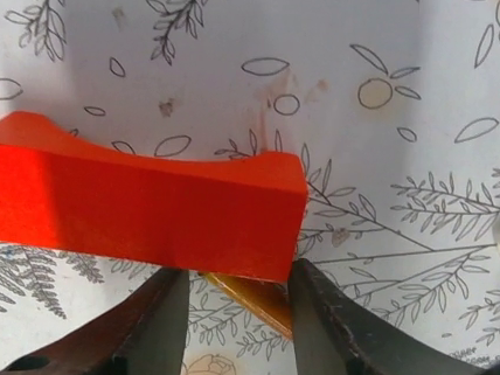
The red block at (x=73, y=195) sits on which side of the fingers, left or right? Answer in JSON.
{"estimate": "left"}
